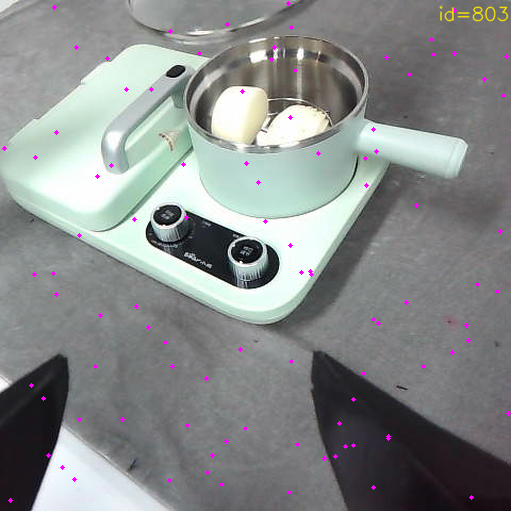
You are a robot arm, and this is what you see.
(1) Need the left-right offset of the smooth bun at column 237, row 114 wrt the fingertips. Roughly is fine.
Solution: 5 centimeters to the right
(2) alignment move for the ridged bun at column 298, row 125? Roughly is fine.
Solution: 10 centimeters to the right / 3 centimeters up
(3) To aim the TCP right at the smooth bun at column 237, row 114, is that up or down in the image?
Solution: up
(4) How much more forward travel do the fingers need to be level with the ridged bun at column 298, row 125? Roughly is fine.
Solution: 32 centimeters
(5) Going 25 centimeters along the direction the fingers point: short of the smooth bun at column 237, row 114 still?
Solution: yes
